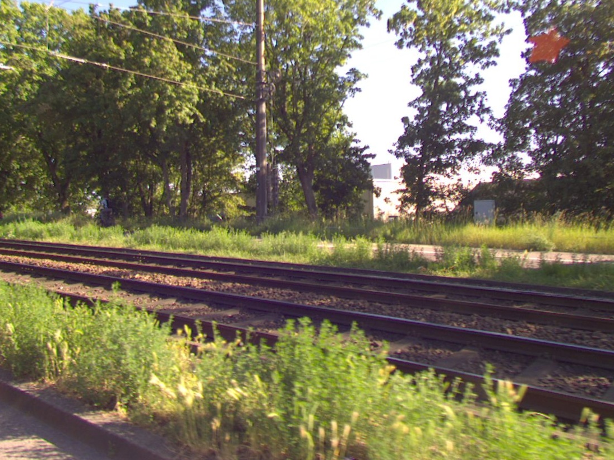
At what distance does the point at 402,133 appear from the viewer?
27804mm

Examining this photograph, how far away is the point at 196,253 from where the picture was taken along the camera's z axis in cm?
1403

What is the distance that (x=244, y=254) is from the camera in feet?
43.6

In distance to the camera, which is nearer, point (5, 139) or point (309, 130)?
point (309, 130)

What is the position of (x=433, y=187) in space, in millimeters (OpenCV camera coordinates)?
(5921, -1948, 26522)

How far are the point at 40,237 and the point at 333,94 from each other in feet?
51.7

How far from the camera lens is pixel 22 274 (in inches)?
442

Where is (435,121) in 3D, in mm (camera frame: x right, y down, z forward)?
(5809, -4798, 25435)

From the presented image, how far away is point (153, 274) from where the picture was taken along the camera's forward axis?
10420 millimetres

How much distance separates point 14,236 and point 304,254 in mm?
13472

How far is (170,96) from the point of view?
2146 centimetres

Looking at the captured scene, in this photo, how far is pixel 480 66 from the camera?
1102 inches

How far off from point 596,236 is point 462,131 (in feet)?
35.2

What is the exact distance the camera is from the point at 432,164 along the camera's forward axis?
26.1 meters

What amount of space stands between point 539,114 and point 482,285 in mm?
19884

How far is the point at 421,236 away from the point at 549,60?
1389cm

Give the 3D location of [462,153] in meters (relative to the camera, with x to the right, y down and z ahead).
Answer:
(7.69, -3.71, 28.02)

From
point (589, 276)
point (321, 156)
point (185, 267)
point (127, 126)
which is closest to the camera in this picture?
point (589, 276)

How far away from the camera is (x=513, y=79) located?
102ft

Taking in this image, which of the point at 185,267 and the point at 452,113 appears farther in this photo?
the point at 452,113

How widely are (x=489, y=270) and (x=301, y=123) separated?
18.6 m

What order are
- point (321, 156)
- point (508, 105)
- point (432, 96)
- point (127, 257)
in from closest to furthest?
point (127, 257) < point (432, 96) < point (508, 105) < point (321, 156)

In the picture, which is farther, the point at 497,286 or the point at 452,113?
the point at 452,113
